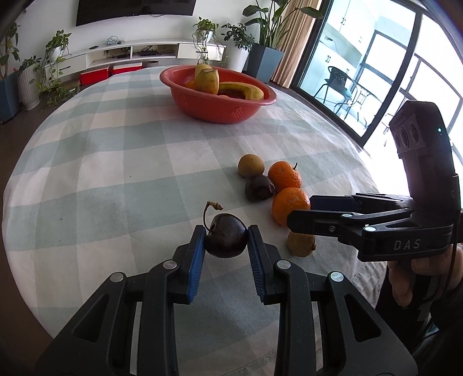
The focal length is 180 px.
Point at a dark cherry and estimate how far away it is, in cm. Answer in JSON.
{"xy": [226, 236], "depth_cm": 10.7}
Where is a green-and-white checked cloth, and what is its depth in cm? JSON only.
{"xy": [101, 173], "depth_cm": 15.4}
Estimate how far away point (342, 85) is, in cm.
191.4
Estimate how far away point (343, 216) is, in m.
0.10
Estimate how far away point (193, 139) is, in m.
0.23
